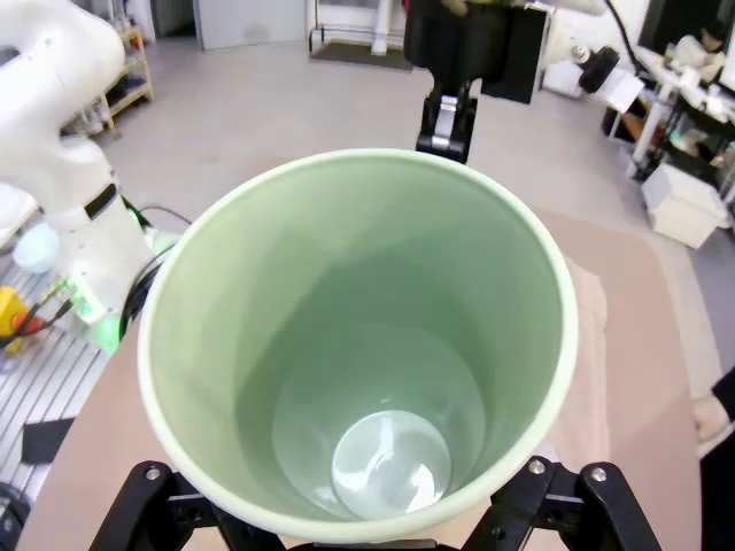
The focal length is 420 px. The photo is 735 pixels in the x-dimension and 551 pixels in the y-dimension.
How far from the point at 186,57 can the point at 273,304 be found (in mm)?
4136

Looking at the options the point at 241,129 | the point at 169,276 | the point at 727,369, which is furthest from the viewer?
the point at 241,129

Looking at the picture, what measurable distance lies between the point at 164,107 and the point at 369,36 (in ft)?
6.095

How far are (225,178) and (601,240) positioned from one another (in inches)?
74.04

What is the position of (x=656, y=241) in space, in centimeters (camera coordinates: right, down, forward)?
(148.5, -23.1, 182.2)

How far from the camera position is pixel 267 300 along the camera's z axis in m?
0.131

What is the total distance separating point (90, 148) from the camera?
1.356 ft

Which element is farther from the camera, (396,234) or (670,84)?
(670,84)

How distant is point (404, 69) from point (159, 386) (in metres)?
3.412

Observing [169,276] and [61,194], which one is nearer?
[169,276]

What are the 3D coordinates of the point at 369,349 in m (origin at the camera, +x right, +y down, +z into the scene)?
(-0.001, 0.025, 0.161)

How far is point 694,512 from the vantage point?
261 millimetres

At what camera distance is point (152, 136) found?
7.465ft

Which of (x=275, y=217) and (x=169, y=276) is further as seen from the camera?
(x=275, y=217)

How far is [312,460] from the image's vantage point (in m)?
0.159

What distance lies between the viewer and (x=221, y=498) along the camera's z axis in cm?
6.4

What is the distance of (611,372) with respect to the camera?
14.39 inches

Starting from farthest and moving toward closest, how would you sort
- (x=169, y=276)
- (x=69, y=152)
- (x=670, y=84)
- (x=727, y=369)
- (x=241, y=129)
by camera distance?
(x=241, y=129), (x=670, y=84), (x=727, y=369), (x=69, y=152), (x=169, y=276)

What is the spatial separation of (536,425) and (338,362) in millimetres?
103

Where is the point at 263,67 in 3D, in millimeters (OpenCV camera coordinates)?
(-880, -1769, 2977)

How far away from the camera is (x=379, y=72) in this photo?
2929 mm

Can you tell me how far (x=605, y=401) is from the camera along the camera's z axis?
343 mm

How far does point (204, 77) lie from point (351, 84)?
3.988 ft
